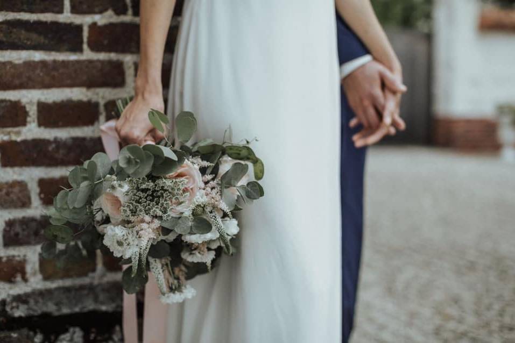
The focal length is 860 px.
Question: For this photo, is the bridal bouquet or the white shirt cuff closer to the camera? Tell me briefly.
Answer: Pretty sure it's the bridal bouquet.

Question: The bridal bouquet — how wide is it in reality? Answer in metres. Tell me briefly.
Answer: Roughly 0.37 meters.

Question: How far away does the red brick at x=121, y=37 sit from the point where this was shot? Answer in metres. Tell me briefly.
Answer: The camera is 1.64 meters from the red brick at x=121, y=37.

